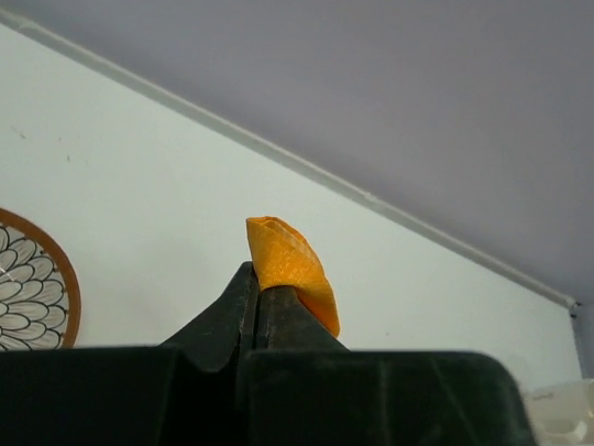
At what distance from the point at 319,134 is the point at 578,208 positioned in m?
0.42

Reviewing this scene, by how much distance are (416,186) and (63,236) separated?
50.5cm

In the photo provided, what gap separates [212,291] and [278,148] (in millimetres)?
260

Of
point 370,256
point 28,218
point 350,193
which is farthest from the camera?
point 350,193

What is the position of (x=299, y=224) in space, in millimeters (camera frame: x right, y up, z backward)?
(3, -2, -607)

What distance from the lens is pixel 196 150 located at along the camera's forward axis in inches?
22.52

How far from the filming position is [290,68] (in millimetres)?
541

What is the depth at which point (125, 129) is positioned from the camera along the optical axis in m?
0.53

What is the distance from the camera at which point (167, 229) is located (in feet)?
1.64

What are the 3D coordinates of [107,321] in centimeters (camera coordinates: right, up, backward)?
(-19.1, -9.8, -42.4)

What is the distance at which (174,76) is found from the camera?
0.58 metres

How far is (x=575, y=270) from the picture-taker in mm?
816

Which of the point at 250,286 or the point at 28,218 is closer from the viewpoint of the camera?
the point at 250,286

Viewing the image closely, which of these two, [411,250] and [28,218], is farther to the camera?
[411,250]

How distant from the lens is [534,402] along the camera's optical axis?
2.137ft

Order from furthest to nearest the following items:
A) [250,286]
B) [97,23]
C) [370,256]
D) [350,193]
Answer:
[350,193], [370,256], [97,23], [250,286]

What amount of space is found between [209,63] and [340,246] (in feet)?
1.01

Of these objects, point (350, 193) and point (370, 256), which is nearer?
point (370, 256)

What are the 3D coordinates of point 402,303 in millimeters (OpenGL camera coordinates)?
(155, -119, -641)

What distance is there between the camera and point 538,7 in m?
0.43

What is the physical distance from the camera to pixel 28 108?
477 millimetres

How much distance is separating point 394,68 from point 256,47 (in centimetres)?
16.8

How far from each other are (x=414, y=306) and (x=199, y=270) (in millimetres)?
334
